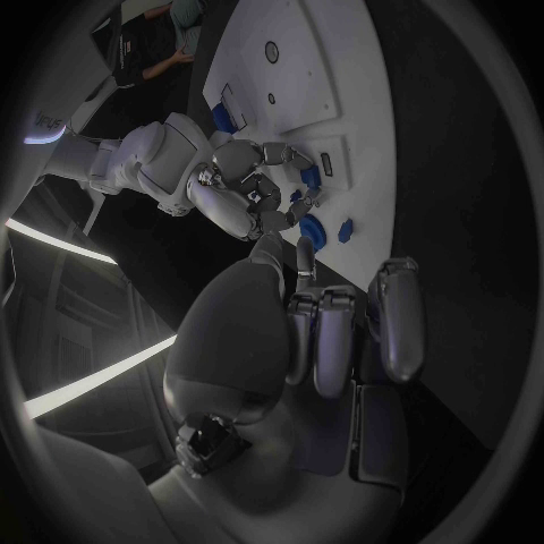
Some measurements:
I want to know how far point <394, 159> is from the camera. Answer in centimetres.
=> 9.3
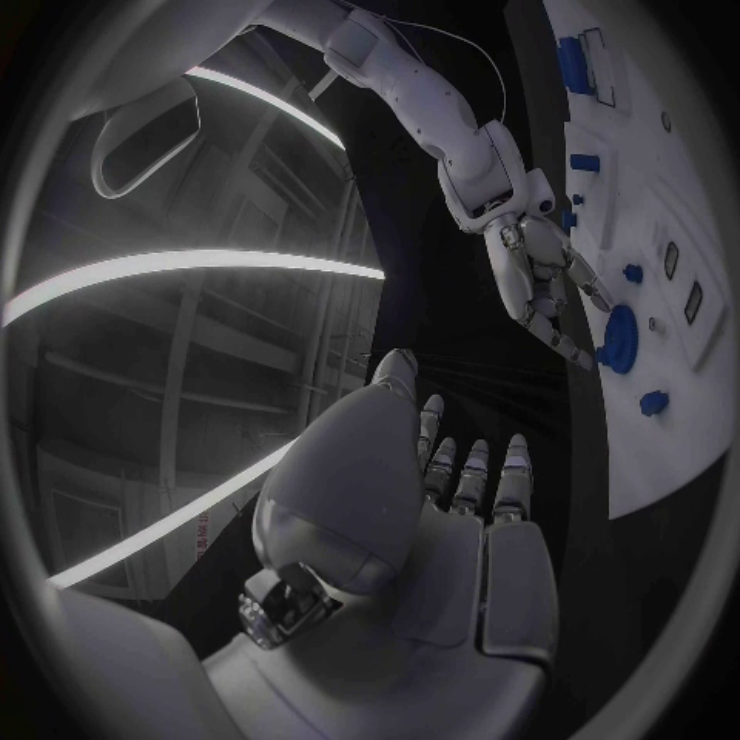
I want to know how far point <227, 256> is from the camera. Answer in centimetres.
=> 121.0
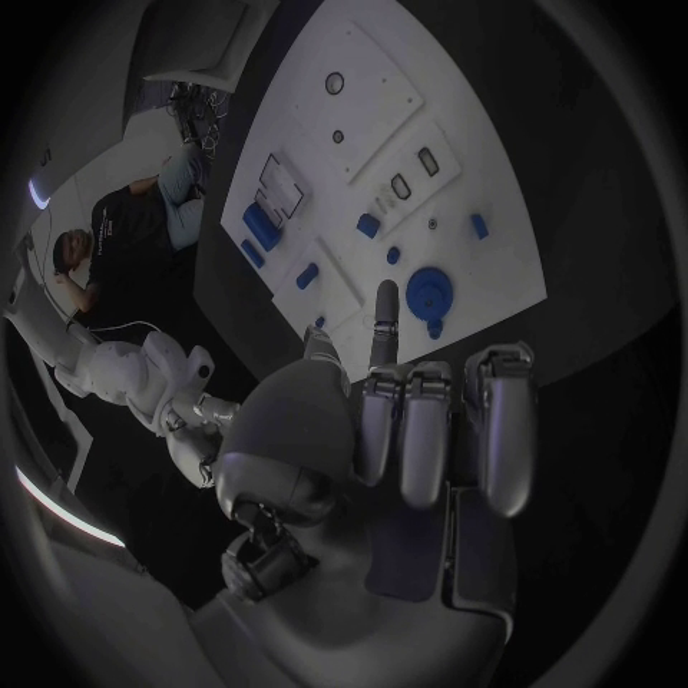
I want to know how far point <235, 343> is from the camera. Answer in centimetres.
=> 53.6
